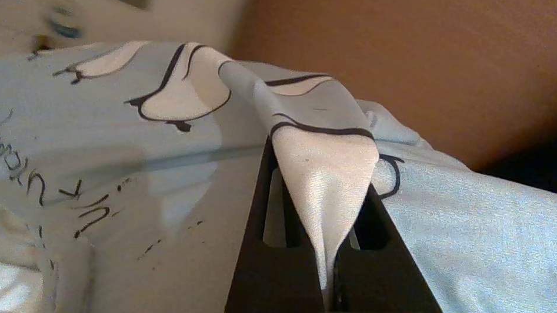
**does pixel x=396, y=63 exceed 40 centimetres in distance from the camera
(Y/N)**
Y

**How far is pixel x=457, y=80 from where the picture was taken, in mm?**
Maybe 524 millimetres.

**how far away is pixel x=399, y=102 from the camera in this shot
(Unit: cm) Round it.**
Maybe 57 centimetres.

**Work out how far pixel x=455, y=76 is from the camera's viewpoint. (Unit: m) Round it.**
Approximately 0.52 metres.

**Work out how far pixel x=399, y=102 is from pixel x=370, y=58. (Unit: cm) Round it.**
That's roughly 9 centimetres.

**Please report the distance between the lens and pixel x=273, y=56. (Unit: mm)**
Depth: 554 millimetres.

